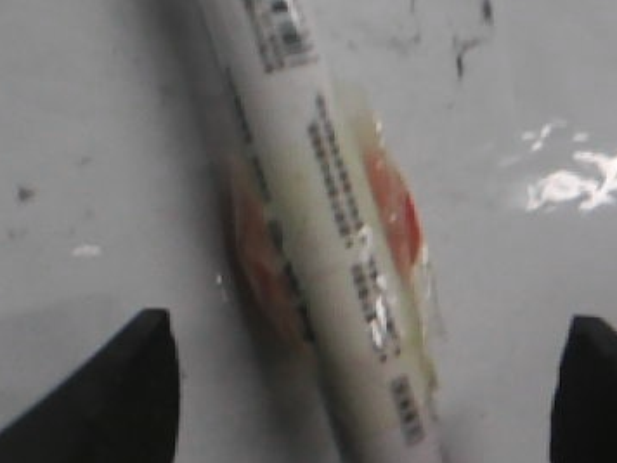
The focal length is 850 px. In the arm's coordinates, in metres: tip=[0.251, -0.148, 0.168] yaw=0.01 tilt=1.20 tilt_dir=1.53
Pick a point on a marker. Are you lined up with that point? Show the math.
Marker: pixel (312, 207)
Going straight down, the gripper lands at: (357, 420)
Error right in the picture ≈ -0.011 m
Error up in the picture ≈ 0.020 m
Picture right, in the arm's axes = (cos(yaw), sin(yaw)) = (cos(0.01), sin(0.01)) = (1.000, 0.010)
Picture up, in the arm's axes = (-sin(yaw), cos(yaw)) = (-0.010, 1.000)
Move = error right * picture right + error up * picture up = -0.011 * (1.000, 0.010) + 0.020 * (-0.010, 1.000) = (-0.011, 0.020) m
Target = tip + move = (0.251, -0.148) + (-0.011, 0.020) = (0.240, -0.128) m
Distance to move = sqrt((-0.011)^2 + 0.020^2) = 0.023 m
Lined up (within 0.02 m)? 0.023 >= 0.02, so no
